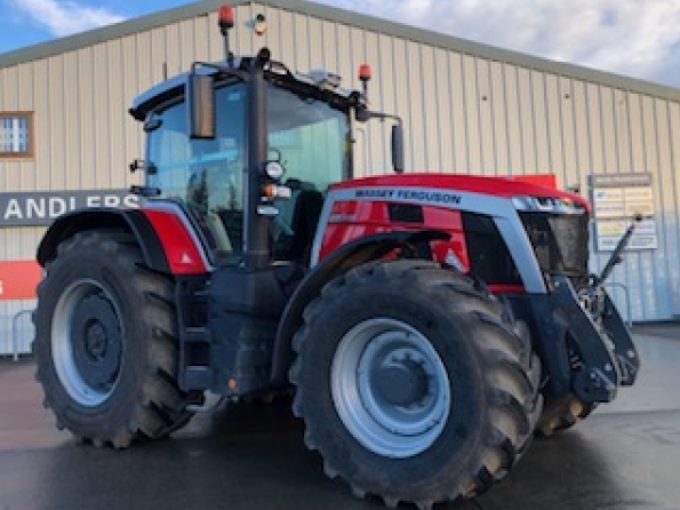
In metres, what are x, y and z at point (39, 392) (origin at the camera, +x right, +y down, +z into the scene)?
(-3.47, 1.59, 8.35)

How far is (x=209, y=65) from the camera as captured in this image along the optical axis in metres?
4.65

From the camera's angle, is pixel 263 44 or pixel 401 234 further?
pixel 263 44

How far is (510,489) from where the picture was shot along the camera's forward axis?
395cm

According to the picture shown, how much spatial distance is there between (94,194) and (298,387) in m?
9.94

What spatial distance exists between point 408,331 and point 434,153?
9854 mm

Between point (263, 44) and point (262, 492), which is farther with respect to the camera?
point (263, 44)

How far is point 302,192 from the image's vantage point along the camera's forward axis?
16.7 ft

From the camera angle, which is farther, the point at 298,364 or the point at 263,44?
the point at 263,44

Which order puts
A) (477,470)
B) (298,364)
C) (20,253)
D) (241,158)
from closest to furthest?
(477,470) < (298,364) < (241,158) < (20,253)

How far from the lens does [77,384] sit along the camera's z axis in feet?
17.7

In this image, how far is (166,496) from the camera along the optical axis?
4.00 meters

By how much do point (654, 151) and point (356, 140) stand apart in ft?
32.2

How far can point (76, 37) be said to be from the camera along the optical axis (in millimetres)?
12973

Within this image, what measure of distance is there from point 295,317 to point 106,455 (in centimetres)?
179

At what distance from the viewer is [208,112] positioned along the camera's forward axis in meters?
4.25

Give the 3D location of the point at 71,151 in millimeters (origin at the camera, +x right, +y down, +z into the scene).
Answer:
(-4791, -1845, 12902)

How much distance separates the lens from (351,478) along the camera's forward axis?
379 centimetres

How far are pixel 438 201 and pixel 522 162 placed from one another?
9836mm

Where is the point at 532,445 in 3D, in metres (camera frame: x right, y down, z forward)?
(1.31, 1.30, 4.94)

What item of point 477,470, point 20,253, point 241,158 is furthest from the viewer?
point 20,253

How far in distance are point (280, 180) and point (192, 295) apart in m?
0.99

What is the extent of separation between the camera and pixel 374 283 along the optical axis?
383 cm
